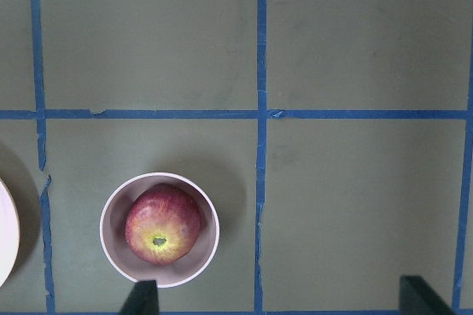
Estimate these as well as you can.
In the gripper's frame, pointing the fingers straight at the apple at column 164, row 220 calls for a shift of 9 cm left and 4 cm down.
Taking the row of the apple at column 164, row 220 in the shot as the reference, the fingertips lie below it.
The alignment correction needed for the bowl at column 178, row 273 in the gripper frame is 9 cm left and 11 cm down.
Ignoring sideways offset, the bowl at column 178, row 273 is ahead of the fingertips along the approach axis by 25 cm.
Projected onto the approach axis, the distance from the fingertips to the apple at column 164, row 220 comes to 22 cm.
